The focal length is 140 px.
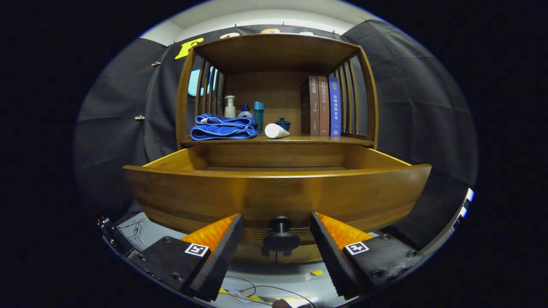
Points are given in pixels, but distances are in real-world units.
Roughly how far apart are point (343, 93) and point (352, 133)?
0.199 m

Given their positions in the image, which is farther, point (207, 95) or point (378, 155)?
point (207, 95)

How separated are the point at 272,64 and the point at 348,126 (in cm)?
45.4

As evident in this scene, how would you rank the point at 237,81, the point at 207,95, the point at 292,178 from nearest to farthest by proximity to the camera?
the point at 292,178 < the point at 207,95 < the point at 237,81

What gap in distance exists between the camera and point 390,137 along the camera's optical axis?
685 mm

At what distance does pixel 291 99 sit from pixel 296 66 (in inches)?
7.71

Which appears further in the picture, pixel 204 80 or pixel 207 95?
pixel 207 95

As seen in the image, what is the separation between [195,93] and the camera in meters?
0.823

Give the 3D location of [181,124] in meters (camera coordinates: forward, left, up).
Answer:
(0.316, 0.267, 0.114)

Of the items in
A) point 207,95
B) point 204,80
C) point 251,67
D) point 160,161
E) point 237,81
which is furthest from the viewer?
point 237,81

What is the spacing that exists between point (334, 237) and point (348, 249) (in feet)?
0.102

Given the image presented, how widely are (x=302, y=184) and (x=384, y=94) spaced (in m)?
1.055

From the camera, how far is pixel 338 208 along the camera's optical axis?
0.148m

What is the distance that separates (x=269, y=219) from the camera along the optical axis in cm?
15.0

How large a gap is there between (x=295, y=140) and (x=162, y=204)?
11.87 inches

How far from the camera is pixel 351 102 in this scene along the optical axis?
42.2cm

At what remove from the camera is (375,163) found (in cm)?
26.7

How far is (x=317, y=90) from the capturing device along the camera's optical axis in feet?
1.490

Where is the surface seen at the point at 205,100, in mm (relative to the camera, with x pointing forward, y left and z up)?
(429, 265, 253)

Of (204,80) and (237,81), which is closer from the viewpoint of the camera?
(204,80)

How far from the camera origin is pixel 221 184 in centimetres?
13.7

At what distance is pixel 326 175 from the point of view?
13.6 centimetres

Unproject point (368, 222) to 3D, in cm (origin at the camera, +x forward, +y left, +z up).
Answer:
(15.9, -14.0, -11.0)
